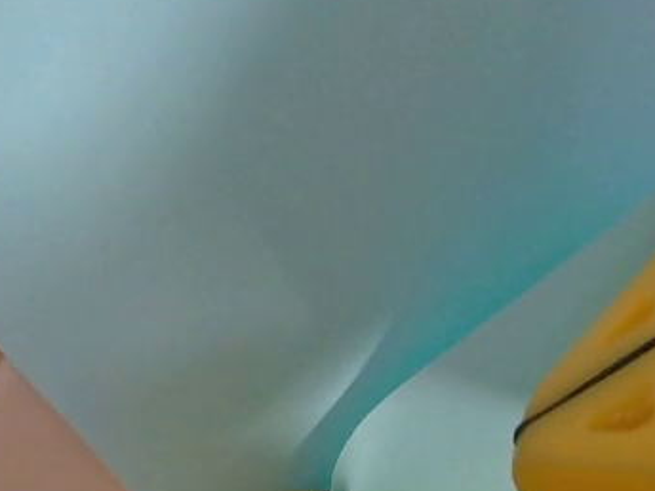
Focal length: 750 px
The camera depth at point (x=240, y=212) is 8.9 cm.
The z-distance from the camera to point (x=387, y=27) is 9.2 cm.
Seen from the camera, point (x=564, y=82) lies at a depth of 9.8 cm.
The actual distance between point (x=564, y=82) and point (x=6, y=149) is close to 6.9 cm.
